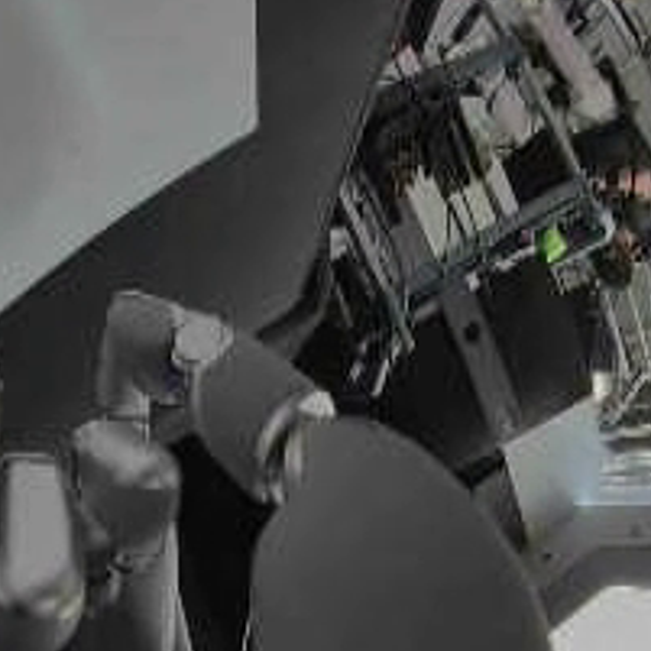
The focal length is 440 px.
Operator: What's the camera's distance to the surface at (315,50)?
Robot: The surface at (315,50) sits about 15.8 centimeters away.
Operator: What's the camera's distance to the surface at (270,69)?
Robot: The surface at (270,69) sits about 15.0 centimeters away.
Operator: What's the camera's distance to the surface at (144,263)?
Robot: The surface at (144,263) sits about 21.1 centimeters away.
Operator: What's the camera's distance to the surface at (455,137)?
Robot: The surface at (455,137) sits about 110.0 centimeters away.
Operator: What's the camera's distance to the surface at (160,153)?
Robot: The surface at (160,153) sits about 14.4 centimeters away.
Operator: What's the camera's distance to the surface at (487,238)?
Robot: The surface at (487,238) sits about 106.8 centimeters away.
